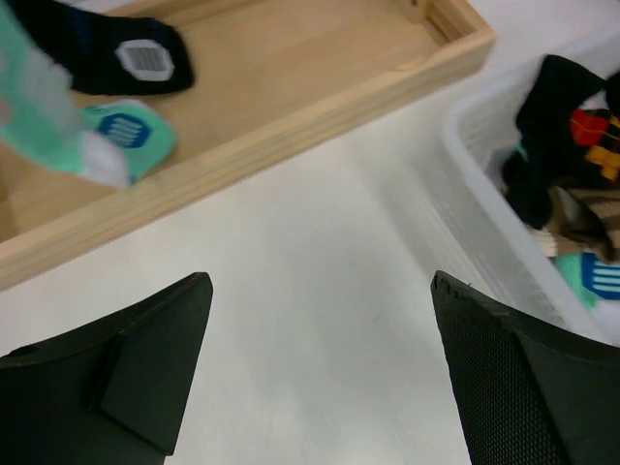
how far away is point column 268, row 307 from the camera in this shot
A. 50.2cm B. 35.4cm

B

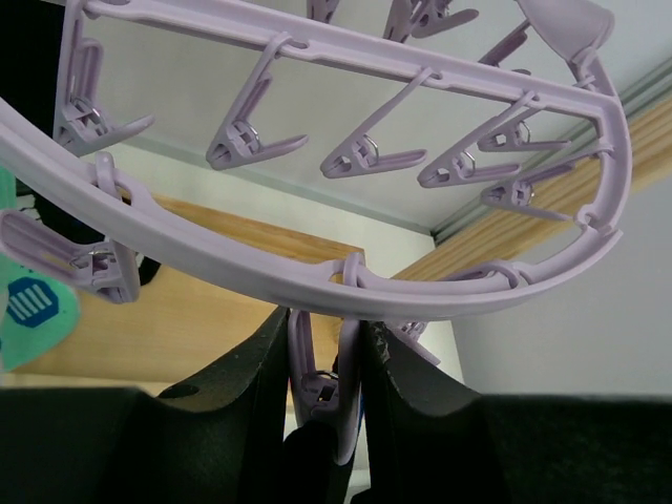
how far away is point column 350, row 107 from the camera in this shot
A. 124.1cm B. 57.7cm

B

